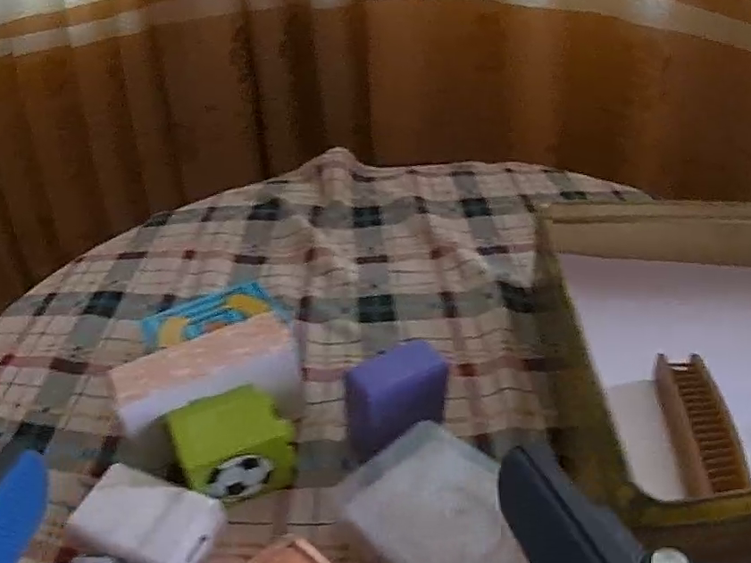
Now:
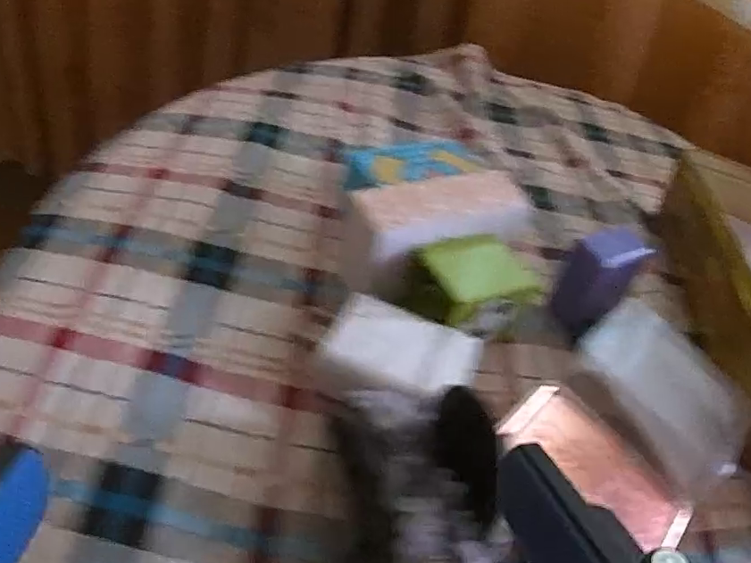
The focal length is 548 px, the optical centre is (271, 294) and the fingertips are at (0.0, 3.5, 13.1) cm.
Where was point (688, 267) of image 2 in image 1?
[565, 343]
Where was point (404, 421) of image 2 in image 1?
out of view
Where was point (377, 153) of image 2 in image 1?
[168, 315]
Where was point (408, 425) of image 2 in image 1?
out of view
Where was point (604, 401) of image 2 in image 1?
[365, 549]
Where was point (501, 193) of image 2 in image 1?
[259, 340]
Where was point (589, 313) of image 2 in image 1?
[377, 445]
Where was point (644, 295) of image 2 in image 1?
[488, 399]
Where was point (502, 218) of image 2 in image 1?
[256, 367]
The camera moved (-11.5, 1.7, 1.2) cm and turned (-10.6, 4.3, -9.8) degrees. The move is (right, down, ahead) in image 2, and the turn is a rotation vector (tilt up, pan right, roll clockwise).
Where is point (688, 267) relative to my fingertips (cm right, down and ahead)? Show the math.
Same point in image 1: (565, 343)
Lens distortion: too large to triangulate
Depth by eye ≈ 23.2 cm
Right of the camera ≈ 22.5 cm
Down from the camera ≈ -1.5 cm
From the fingertips = (right, down, depth) - fingertips = (22.5, -1.5, 23.2) - (0.0, 3.5, 13.1) = (22.5, -5.0, 10.1) cm
Between the fingers? no
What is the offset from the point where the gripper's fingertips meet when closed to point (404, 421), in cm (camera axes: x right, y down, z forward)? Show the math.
Same point in image 1: out of view, so can't triangulate
Depth by eye ≈ 14.5 cm
Right of the camera ≈ 3.7 cm
Down from the camera ≈ 3.5 cm
From the fingertips = (right, down, depth) - fingertips = (3.7, 3.5, 14.5) - (0.0, 3.5, 13.1) = (3.7, 0.0, 1.4) cm
Between the fingers? maybe
